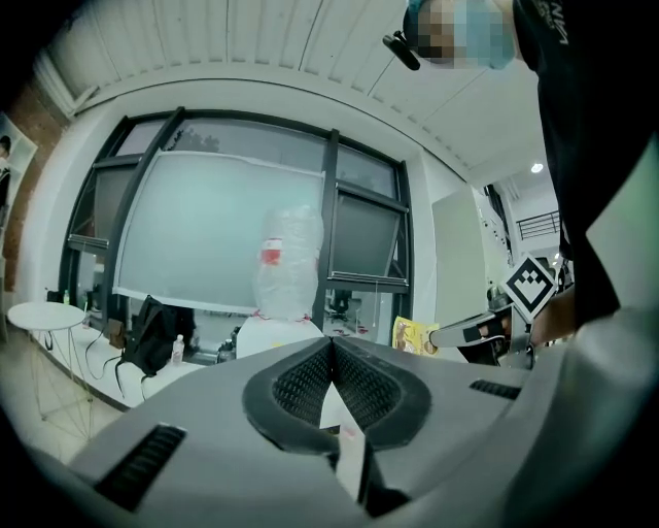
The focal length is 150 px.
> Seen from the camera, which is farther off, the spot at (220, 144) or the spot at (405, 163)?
the spot at (405, 163)
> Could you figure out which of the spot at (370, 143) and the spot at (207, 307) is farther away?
the spot at (370, 143)
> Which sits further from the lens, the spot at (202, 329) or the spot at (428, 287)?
the spot at (428, 287)
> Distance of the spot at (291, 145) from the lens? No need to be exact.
1.3 m
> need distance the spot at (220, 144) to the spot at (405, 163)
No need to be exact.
2.1 m
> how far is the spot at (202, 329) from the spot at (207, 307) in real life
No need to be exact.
0.3 m
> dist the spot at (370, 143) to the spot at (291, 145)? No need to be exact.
0.9 m
